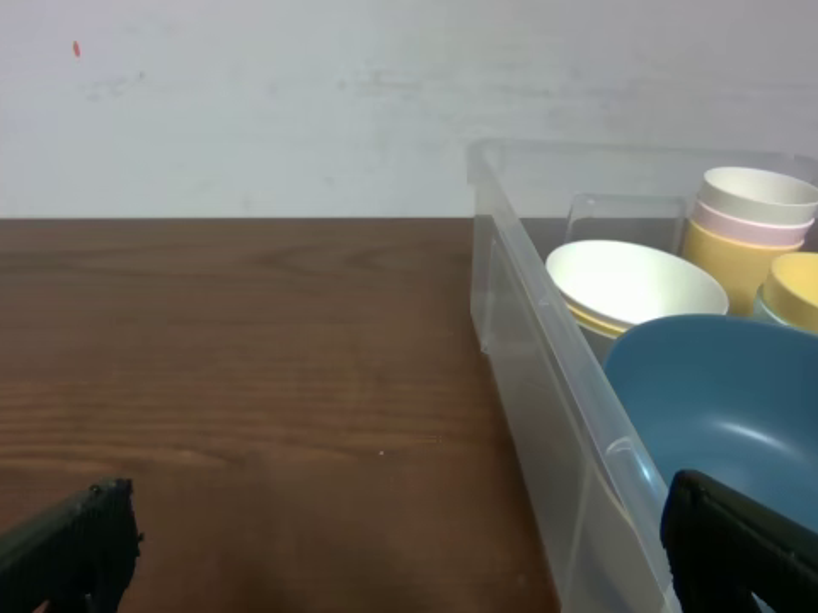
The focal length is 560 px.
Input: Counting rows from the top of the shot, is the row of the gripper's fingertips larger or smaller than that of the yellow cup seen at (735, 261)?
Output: Larger.
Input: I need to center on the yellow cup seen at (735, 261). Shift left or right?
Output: Right.
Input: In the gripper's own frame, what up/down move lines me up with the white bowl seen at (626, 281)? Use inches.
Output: 3.4 inches down.
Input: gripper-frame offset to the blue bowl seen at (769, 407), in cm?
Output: 19.8 centimetres to the right, 9.9 centimetres down and 16.2 centimetres forward.
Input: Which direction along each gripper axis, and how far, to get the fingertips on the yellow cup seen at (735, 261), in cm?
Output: 24.0 centimetres to the right, 6.6 centimetres down and 28.6 centimetres forward.
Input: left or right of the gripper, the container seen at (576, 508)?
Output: Right.
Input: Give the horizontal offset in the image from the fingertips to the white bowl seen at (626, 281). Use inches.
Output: 6.8 inches to the right.
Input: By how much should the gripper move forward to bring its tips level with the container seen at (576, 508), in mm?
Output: Approx. 81 millimetres.
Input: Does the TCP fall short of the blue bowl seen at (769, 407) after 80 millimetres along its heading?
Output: Yes.
